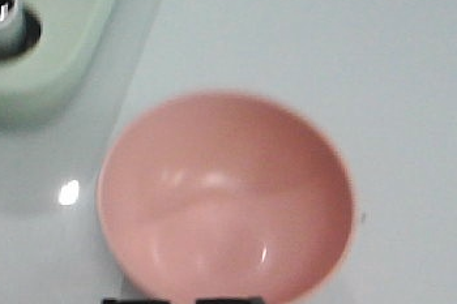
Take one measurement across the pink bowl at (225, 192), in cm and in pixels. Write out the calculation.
True size ~ 13.3 cm
Edge pixels: (98, 206), (351, 195)
Size in the image = sqrt((351 - 98)**2 + (206 - 195)**2) = 253 px
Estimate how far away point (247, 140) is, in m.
0.40
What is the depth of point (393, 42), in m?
0.49
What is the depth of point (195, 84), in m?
0.46
